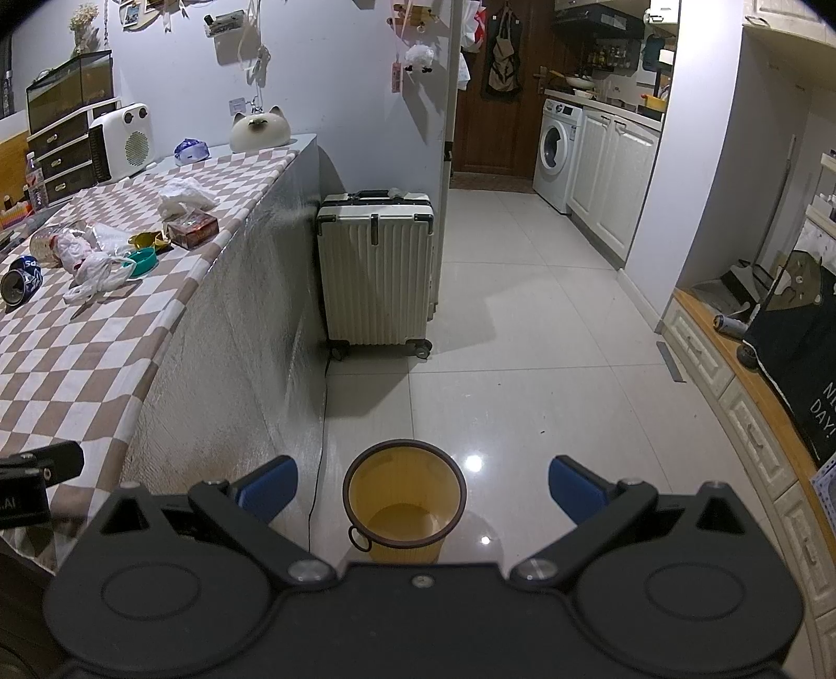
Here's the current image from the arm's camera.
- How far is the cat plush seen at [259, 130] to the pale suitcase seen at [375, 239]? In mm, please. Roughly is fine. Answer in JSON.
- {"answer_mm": 474}
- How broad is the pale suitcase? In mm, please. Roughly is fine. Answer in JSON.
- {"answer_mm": 343}
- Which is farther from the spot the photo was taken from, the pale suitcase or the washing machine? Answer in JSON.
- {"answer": "washing machine"}
